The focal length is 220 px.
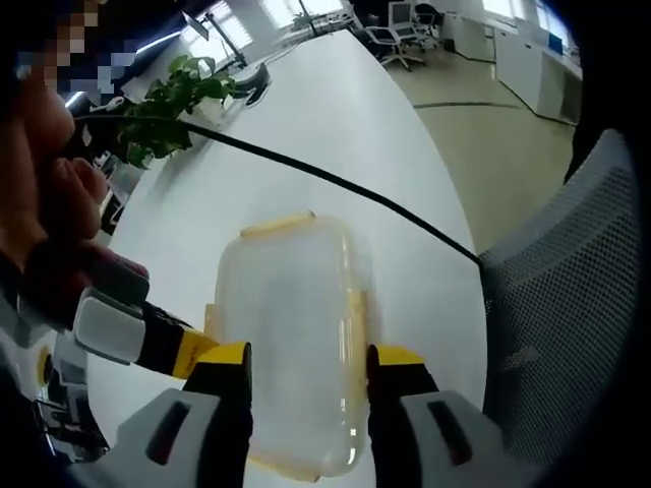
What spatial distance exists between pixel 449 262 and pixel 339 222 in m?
0.122

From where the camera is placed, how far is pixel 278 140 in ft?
1.198

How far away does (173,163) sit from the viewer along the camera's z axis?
646 mm

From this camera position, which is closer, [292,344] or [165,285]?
[292,344]

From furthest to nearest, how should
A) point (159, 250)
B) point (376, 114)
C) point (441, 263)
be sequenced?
point (159, 250), point (376, 114), point (441, 263)

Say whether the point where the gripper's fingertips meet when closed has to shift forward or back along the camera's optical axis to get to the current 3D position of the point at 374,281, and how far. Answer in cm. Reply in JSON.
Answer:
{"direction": "forward", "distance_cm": 6.7}

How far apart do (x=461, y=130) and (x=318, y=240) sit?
154.2 cm

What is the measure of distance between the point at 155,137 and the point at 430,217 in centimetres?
63.2

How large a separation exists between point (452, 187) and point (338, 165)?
14.9 centimetres

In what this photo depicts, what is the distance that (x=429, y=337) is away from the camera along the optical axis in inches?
5.90

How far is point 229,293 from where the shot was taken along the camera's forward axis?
0.249 metres

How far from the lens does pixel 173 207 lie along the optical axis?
44.2 centimetres

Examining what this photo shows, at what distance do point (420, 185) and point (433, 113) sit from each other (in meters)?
1.599

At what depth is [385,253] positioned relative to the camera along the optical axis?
19.8cm

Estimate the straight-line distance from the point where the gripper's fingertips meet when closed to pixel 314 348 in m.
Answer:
0.072

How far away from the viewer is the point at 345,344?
174 millimetres

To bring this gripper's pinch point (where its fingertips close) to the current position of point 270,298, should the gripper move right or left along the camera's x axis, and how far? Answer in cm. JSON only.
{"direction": "left", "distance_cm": 5.1}

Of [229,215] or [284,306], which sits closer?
[284,306]

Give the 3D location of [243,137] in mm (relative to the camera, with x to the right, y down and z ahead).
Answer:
(-180, -253, 440)

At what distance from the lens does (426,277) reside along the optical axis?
0.174 metres

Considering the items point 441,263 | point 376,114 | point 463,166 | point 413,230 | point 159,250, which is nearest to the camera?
point 441,263

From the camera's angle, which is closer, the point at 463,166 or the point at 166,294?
the point at 166,294

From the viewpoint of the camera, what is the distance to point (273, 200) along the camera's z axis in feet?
0.956

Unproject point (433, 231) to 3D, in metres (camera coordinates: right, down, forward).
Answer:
(0.110, -0.014, 0.188)

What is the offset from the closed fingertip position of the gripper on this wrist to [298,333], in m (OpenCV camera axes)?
(-0.018, 0.034, 0.070)

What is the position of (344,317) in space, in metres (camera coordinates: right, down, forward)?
(0.022, 0.065, 0.186)

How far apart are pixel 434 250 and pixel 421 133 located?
17.6 centimetres
